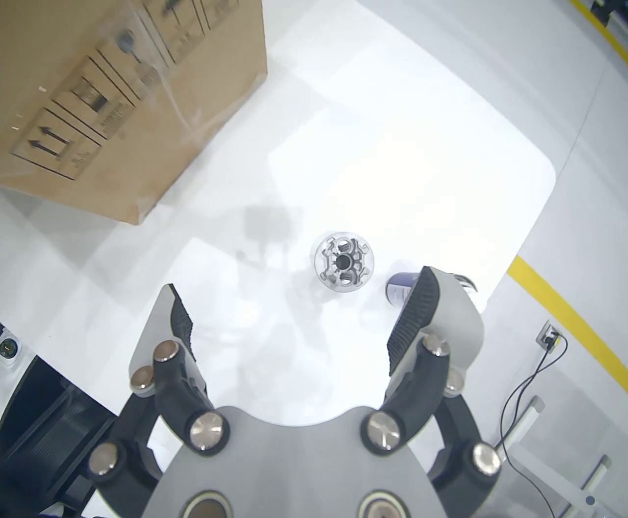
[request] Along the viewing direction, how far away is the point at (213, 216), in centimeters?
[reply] 28.0 centimeters.
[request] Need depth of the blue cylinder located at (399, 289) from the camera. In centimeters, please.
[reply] 26.2 centimeters.
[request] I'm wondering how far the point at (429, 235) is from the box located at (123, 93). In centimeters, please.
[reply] 32.6 centimeters.
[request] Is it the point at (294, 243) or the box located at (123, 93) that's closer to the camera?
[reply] The box located at (123, 93).
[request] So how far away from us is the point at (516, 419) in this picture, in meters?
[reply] 0.949 meters.
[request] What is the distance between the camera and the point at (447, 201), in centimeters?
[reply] 29.9 centimeters.
